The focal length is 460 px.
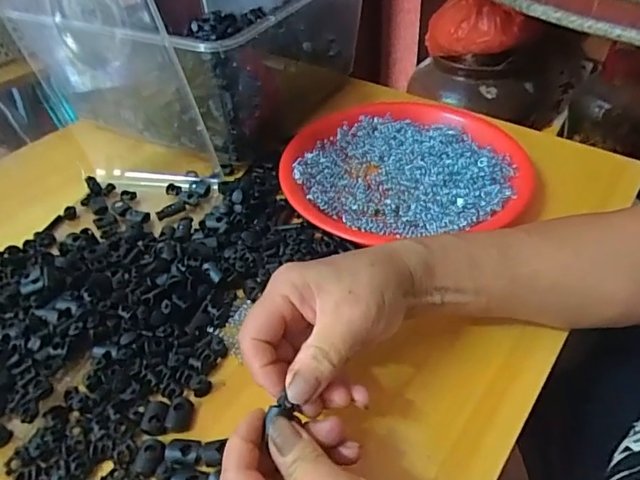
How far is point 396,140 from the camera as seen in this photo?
1.603 ft

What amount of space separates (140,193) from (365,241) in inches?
9.38

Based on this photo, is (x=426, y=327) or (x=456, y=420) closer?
(x=456, y=420)

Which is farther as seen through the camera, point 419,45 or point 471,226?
point 419,45

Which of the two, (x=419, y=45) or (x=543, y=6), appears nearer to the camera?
(x=543, y=6)

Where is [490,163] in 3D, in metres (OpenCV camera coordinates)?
(0.161, -0.072, 0.438)

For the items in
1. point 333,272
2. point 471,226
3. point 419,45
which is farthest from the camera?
point 419,45

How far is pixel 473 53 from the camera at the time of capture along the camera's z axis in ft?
3.33

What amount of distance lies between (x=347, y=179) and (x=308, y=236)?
0.305ft

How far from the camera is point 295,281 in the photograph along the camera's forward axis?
26.1cm

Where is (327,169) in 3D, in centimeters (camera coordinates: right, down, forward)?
(0.8, -7.0, 46.2)

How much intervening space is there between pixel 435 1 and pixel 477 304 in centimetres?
118.4

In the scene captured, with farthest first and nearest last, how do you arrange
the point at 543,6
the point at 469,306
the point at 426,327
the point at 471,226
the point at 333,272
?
the point at 543,6
the point at 471,226
the point at 426,327
the point at 469,306
the point at 333,272

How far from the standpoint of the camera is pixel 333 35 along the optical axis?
0.59 metres

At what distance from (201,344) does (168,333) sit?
1.05 inches

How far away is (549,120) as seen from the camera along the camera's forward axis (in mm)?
1295

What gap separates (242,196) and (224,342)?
6.00 inches

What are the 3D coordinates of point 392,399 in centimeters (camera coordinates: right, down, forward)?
(4.7, 10.3, 29.8)

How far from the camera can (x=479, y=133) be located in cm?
48.2

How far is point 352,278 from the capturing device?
0.26 m

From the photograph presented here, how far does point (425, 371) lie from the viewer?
0.32 meters

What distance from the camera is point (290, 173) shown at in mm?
440

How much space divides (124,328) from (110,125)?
31.2 cm
